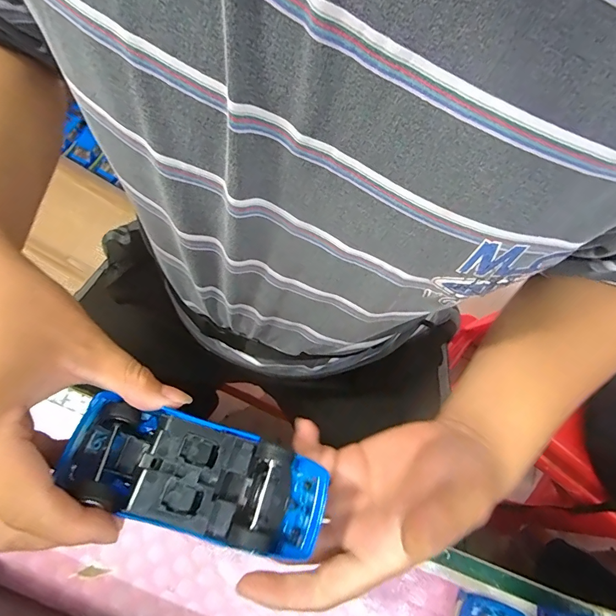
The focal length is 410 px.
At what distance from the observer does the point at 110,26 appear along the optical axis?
171 mm

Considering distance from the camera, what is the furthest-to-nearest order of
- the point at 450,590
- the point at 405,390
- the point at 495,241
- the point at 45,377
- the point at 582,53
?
the point at 405,390
the point at 450,590
the point at 495,241
the point at 45,377
the point at 582,53

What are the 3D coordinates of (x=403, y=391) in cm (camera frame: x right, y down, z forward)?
(11.0, 9.7, 47.1)

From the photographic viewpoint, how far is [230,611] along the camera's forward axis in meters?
0.308

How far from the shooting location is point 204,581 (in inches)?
12.28

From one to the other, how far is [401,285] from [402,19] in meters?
0.140

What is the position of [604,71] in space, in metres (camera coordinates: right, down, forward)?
(0.111, -0.089, 0.153)

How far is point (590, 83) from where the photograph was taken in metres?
0.156

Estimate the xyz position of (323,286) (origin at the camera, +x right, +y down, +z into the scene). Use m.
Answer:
(0.010, -0.014, 0.275)

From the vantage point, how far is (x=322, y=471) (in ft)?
0.727

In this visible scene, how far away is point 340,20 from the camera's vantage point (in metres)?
0.151

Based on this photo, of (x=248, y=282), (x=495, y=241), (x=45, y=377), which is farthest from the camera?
(x=248, y=282)

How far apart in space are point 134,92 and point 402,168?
0.427 ft

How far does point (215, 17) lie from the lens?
0.525ft

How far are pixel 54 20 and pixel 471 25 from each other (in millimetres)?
178

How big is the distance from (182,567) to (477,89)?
362mm

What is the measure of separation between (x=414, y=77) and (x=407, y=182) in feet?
0.148

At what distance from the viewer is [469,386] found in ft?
0.996

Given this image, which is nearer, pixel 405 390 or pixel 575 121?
pixel 575 121

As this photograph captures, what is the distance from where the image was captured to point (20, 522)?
15.8 centimetres

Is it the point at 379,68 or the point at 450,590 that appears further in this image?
the point at 450,590

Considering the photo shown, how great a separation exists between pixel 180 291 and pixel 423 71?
254 mm
